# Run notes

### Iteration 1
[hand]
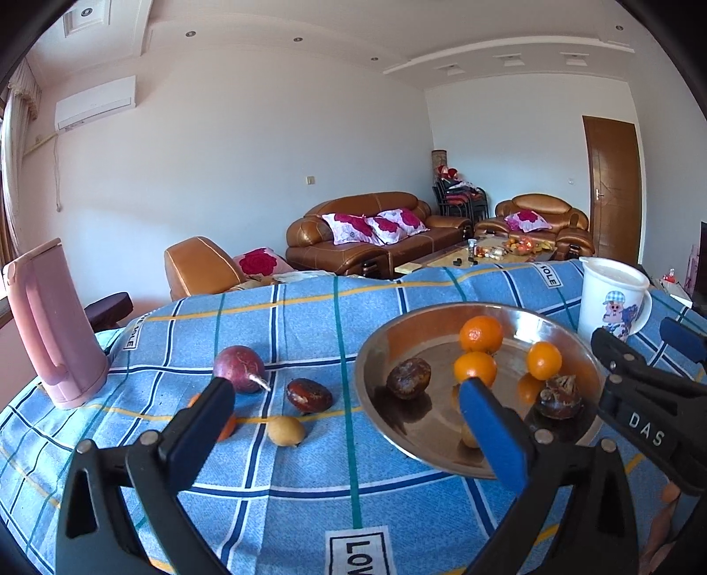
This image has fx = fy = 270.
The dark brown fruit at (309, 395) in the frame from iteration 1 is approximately 0.038 m in width.

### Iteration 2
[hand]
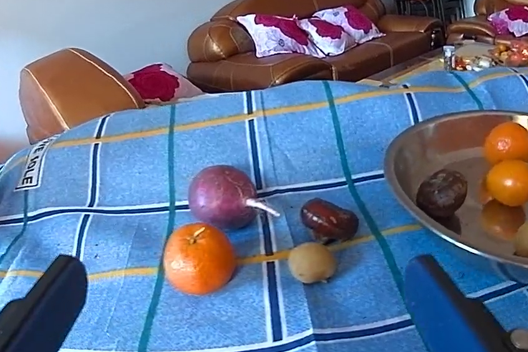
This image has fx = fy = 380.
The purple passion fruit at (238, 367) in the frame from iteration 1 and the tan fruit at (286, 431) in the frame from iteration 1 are 0.083 m apart.
